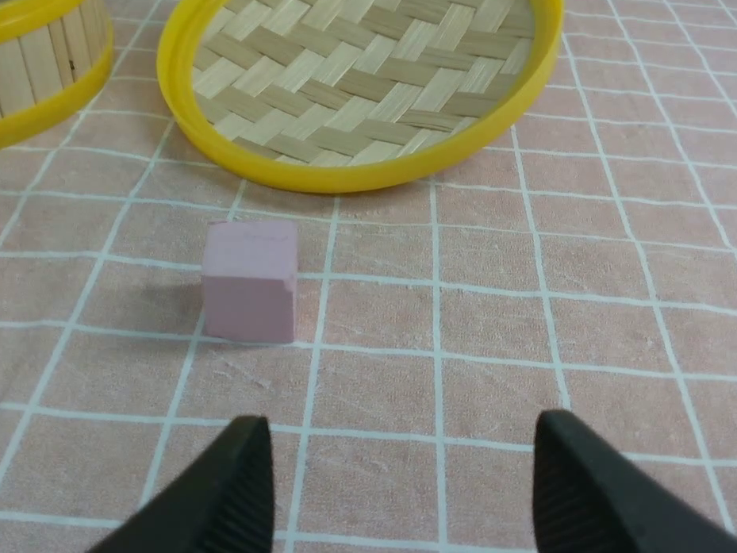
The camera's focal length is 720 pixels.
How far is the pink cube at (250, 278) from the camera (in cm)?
28.2
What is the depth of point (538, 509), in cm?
11.4
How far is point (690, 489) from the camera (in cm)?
24.8
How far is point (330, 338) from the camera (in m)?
0.290
